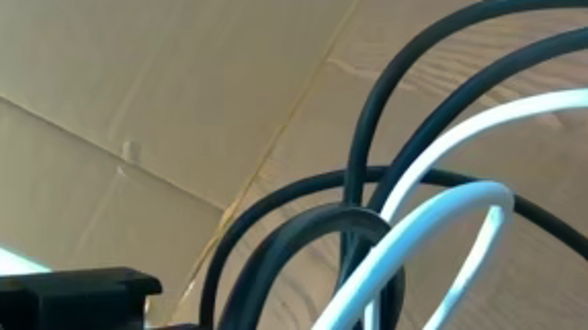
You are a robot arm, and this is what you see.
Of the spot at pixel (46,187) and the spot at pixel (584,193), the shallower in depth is the spot at pixel (584,193).
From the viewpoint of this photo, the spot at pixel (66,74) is 88 cm away.
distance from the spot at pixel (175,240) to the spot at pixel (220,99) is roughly 22 cm
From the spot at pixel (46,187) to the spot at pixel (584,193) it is 70 cm.
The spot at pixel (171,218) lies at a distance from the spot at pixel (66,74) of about 25 cm.
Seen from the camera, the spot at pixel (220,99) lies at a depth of 95 cm.
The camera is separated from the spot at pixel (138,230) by 96 cm.
